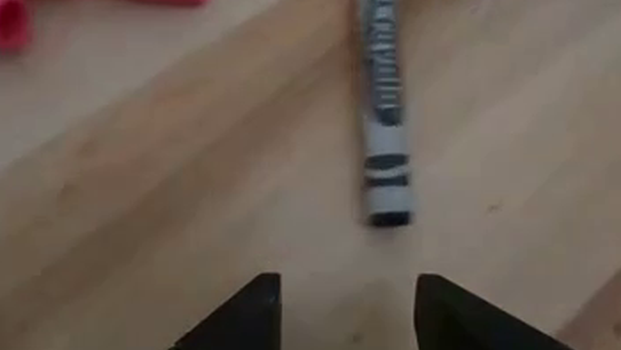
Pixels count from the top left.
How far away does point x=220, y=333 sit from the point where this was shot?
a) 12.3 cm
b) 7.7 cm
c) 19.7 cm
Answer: b)
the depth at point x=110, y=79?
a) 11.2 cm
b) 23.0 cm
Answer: a)
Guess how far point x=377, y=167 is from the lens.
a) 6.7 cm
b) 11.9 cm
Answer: b)
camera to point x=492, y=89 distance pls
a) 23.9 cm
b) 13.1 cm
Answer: b)
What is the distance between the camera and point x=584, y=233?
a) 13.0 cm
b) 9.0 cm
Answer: a)
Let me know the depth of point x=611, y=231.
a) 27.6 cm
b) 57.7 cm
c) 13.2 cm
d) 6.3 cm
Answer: c)
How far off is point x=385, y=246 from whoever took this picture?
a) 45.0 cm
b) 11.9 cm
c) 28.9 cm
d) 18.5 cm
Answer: b)
